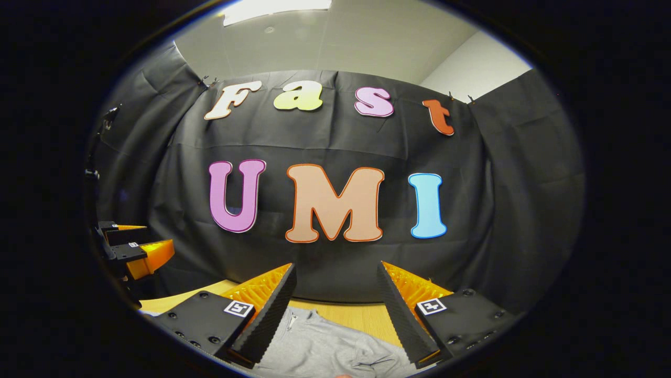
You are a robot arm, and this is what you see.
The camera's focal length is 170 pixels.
**Give the depth of the spot at pixel (350, 230) relative to the camera. In cm, please. Digits only.**
61.7

**Give the depth of the spot at pixel (252, 117) relative to the camera. In cm, please. Digits only.**
66.4

**Give the depth of the spot at pixel (325, 165) relative to the camera. In cm, please. Digits only.**
66.2

